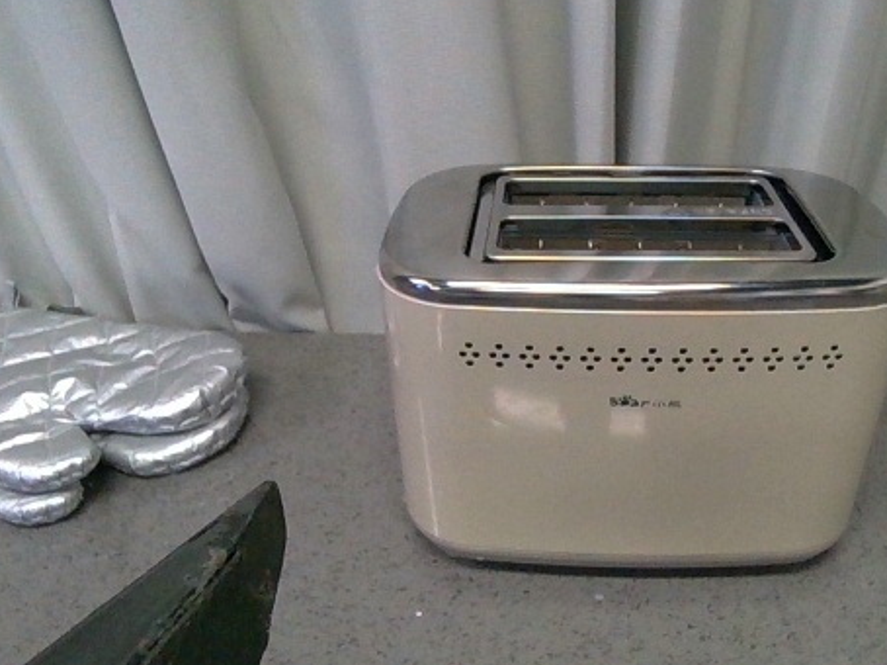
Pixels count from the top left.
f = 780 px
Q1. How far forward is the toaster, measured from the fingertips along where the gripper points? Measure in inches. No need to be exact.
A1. 8

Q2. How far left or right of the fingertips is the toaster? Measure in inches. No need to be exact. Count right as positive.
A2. +2

